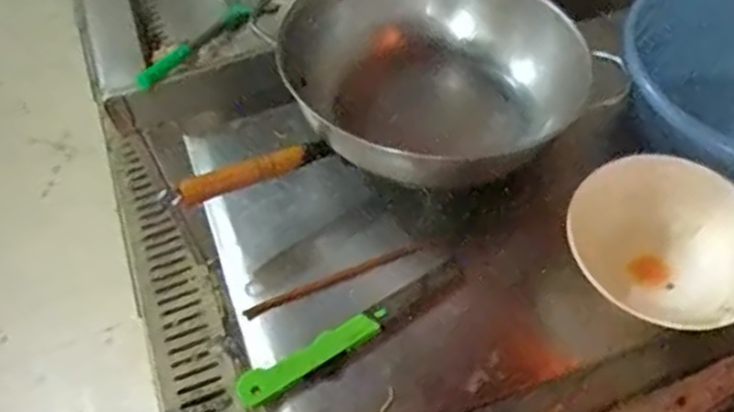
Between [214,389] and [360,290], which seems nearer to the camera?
[360,290]

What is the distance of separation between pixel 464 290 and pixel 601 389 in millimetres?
180

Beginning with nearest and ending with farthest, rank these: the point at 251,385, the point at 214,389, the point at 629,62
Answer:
the point at 251,385 → the point at 629,62 → the point at 214,389

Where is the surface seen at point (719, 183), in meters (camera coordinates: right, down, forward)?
(0.394, -0.025, 0.788)

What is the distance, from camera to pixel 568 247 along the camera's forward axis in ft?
2.541

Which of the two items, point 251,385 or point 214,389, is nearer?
point 251,385

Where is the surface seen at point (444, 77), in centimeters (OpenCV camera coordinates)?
(10.6, -17.5, 97.9)

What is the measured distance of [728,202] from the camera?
30.74 inches

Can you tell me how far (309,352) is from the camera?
2.525 ft

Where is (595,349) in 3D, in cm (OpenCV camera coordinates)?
(24.6, 15.4, 75.8)

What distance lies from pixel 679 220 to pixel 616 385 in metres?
0.202

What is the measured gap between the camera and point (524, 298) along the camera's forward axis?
0.775m

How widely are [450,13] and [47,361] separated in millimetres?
1275

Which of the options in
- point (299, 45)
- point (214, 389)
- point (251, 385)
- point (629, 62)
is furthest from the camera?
point (214, 389)

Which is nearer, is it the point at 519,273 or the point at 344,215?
the point at 519,273

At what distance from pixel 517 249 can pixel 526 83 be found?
24.6 cm

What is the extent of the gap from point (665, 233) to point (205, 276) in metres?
1.207

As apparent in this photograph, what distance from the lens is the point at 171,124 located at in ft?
4.281

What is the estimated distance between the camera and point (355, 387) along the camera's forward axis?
0.750 m

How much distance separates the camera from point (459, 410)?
74.4 cm

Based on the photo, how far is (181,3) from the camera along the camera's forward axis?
131.0 centimetres

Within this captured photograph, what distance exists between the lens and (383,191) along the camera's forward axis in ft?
2.883

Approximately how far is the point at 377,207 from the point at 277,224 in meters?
0.125
